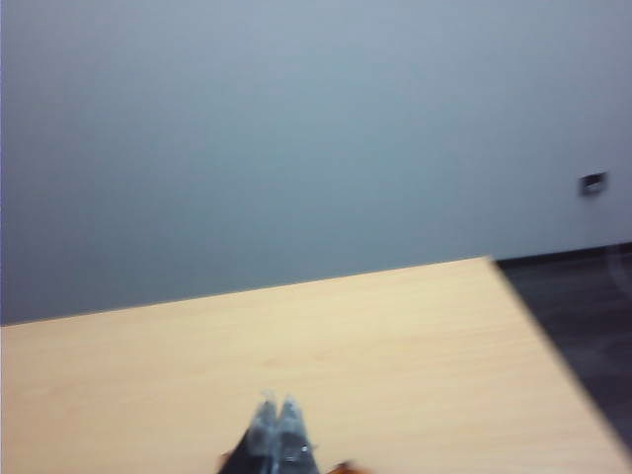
> From this vantage point, how far off is the spot at [496, 446] (m)? Just the number.
0.43
> how far away is the spot at [428, 255] from the camera in this shot
[m] Just the number.
1.97
> What is the distance between the camera and the spot at [298, 90] (m)? Just the number.
1.63
> Compute the norm of the vector from the spot at [428, 255] to the spot at [459, 230]. [m] Just the number.
0.17
